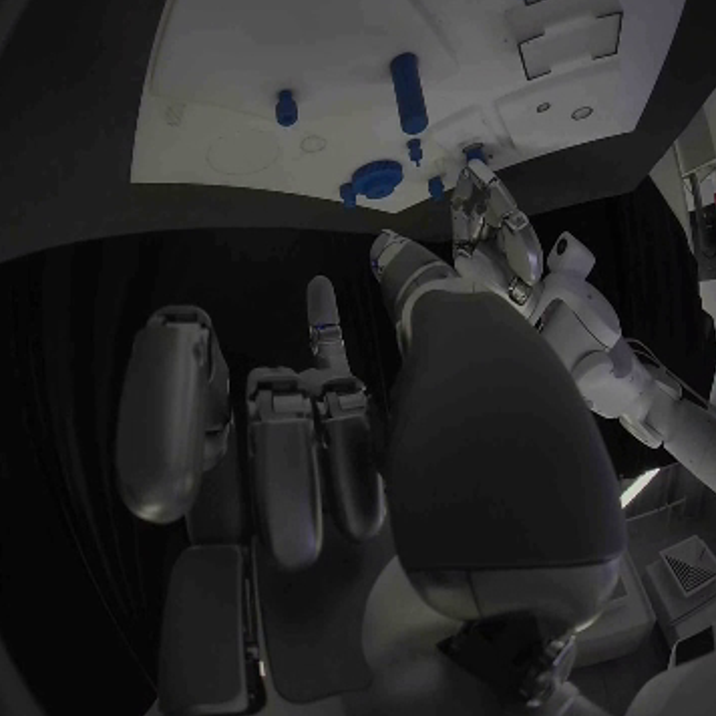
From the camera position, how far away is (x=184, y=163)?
17.5 centimetres

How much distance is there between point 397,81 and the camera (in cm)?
12.0

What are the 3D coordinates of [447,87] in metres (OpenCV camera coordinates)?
(0.063, -0.164, 0.155)

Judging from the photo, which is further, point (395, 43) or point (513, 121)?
point (513, 121)

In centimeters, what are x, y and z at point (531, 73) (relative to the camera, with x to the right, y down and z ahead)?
(10.9, -14.9, 11.2)

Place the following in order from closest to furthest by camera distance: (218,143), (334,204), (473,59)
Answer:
(473,59) → (218,143) → (334,204)

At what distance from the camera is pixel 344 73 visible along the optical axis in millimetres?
122

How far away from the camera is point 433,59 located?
0.116m

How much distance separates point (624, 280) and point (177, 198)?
5.307 feet

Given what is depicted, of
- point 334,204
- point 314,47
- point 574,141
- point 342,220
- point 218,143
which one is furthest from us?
point 342,220

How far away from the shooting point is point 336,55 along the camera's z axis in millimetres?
108

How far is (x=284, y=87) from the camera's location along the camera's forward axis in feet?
0.401

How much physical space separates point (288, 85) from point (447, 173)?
0.264 m

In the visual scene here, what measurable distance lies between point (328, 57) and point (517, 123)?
0.203 metres

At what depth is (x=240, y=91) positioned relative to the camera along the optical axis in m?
0.115

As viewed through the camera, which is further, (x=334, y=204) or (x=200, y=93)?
(x=334, y=204)

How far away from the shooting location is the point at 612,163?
27.1 centimetres

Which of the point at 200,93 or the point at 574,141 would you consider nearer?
the point at 200,93

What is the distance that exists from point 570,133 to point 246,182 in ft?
1.189

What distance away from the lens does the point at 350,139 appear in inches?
8.18

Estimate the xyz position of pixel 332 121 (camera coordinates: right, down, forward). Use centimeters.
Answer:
(-2.2, -14.1, 17.2)

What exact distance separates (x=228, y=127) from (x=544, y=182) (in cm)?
49.1

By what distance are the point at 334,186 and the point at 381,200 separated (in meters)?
0.107
